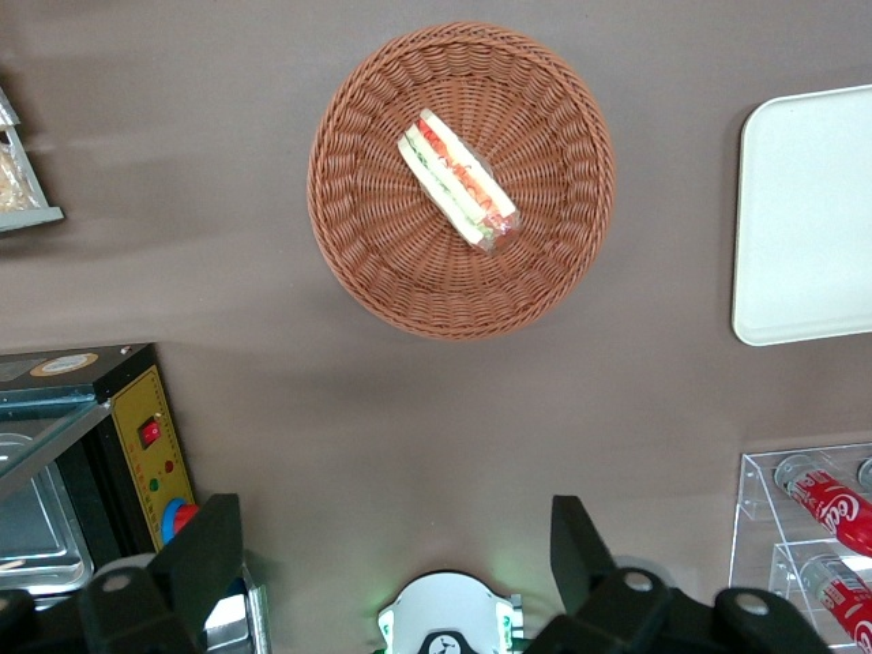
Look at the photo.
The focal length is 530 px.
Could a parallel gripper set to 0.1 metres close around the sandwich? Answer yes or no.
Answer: Yes
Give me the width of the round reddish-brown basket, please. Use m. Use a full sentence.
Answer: To fit around the round reddish-brown basket, the fingers should spread 0.291 metres.
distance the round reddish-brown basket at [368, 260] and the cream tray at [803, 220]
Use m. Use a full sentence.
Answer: The cream tray lies at a distance from the round reddish-brown basket of about 0.470 metres.
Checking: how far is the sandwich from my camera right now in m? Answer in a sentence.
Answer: The distance between the camera and the sandwich comes out to 0.459 metres.
